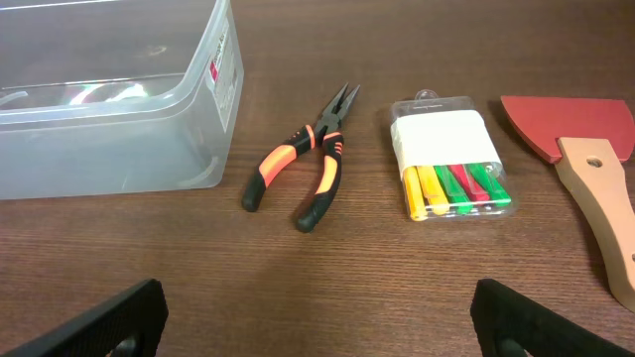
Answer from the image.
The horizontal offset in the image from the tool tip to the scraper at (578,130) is 21 centimeters right.
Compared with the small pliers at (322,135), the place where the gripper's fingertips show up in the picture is lower.
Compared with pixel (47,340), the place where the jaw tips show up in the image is higher.
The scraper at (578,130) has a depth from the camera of 25 centimeters.
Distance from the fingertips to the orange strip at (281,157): 17 centimeters.
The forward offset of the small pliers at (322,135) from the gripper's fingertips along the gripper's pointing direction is 20 centimeters.
